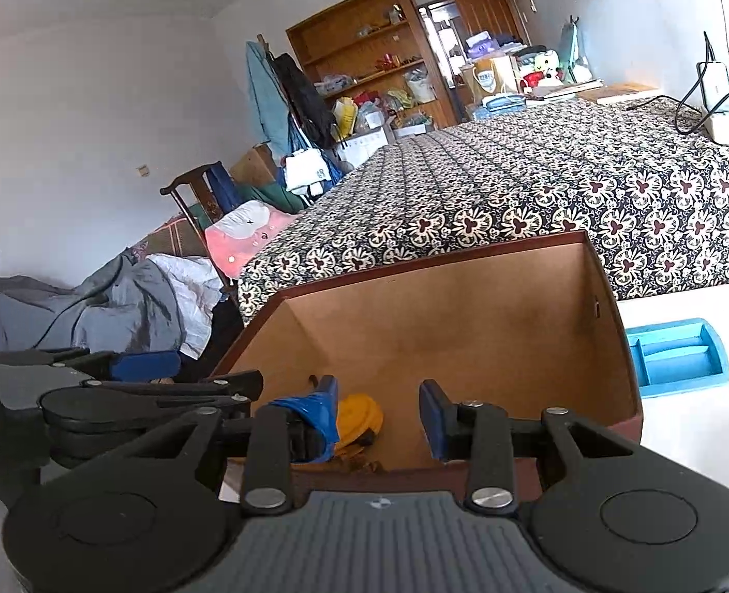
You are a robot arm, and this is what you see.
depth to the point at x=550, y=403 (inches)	11
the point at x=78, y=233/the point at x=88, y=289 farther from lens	point at x=78, y=233
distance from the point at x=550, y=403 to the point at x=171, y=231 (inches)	79
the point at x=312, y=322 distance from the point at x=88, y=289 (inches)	67
